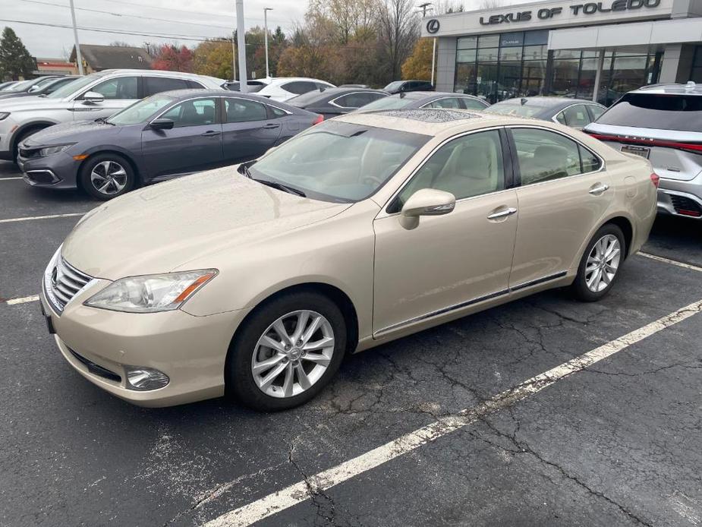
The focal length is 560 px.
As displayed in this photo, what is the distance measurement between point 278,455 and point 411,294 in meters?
1.26

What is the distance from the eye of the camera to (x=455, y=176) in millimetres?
3785

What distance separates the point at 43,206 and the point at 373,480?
679 cm

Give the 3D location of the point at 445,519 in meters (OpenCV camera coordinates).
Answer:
(0.41, 1.12, 2.47)

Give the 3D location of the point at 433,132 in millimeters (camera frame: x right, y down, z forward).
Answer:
(553, -875, 3775)

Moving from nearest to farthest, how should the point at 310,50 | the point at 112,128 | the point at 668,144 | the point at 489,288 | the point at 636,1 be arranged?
the point at 489,288 → the point at 668,144 → the point at 112,128 → the point at 636,1 → the point at 310,50

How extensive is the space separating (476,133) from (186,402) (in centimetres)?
257

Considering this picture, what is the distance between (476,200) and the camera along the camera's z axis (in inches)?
149

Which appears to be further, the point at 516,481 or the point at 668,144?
the point at 668,144

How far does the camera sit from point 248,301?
281 centimetres

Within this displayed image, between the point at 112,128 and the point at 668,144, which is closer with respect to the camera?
the point at 668,144

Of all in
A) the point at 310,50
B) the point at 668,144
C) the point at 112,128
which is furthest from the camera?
the point at 310,50

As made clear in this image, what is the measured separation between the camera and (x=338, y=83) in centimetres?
4722

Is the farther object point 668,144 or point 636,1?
point 636,1

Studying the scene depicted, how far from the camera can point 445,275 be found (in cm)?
363

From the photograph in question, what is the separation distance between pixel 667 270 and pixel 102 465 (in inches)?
214

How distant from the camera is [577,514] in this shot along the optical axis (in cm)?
251

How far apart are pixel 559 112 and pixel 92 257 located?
7.88 m

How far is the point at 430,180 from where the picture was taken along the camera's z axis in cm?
363

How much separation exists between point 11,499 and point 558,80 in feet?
93.6

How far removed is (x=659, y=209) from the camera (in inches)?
242

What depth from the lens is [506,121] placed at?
411 cm

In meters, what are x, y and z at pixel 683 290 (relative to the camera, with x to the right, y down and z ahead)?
(3.08, 0.25, 5.23)
